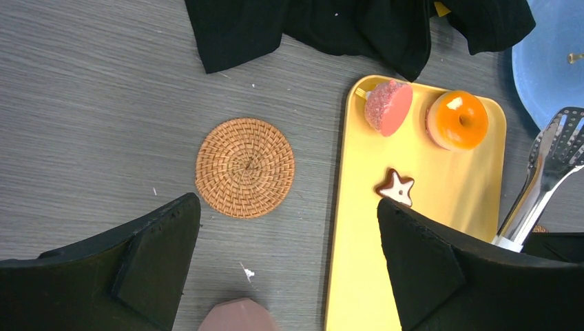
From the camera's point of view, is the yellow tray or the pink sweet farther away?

yellow tray

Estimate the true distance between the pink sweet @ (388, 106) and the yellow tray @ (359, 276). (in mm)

187

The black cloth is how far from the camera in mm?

293

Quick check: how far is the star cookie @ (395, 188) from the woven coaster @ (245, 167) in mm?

166

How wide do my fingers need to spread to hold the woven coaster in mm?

97

